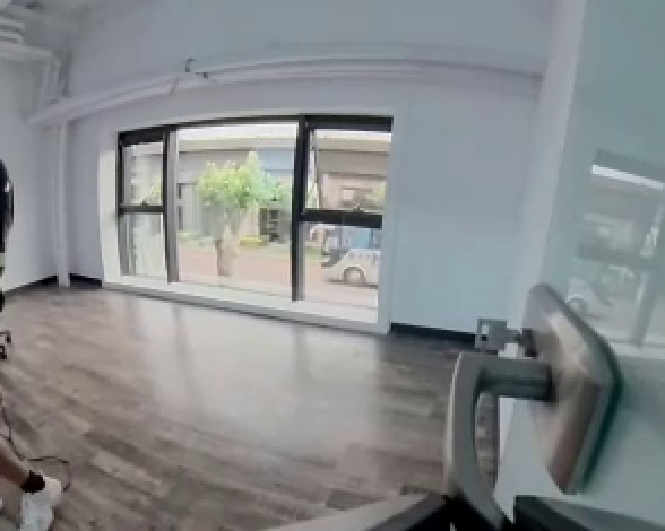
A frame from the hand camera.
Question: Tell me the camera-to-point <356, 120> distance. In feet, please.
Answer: 9.9 feet

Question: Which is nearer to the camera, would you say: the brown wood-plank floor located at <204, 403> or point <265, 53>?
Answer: the brown wood-plank floor located at <204, 403>

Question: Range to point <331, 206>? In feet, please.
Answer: 10.9 feet

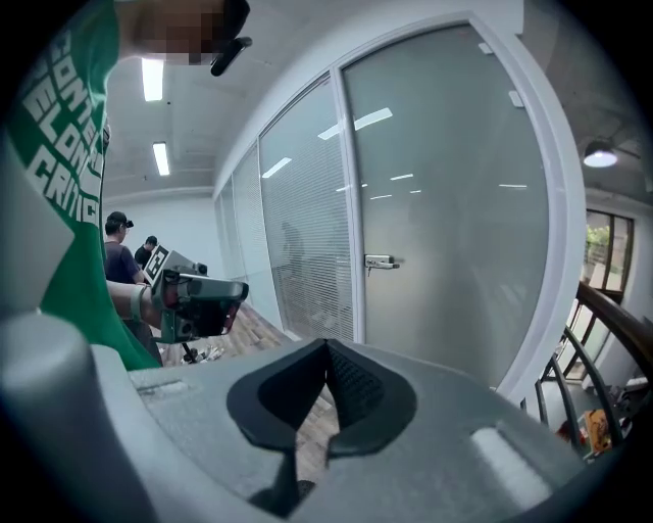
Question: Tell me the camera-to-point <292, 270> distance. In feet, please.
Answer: 4.4 feet

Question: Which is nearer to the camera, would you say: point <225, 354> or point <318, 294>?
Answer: point <318, 294>

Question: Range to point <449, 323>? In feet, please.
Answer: 2.0 feet

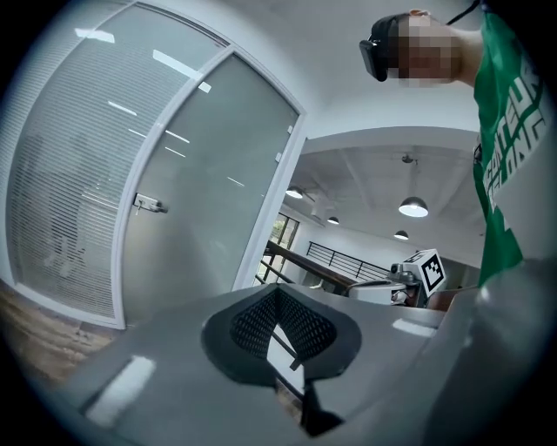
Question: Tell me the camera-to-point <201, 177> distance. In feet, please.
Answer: 2.5 feet

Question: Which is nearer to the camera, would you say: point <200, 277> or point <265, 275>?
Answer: point <200, 277>

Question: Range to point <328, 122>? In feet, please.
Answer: 3.8 feet

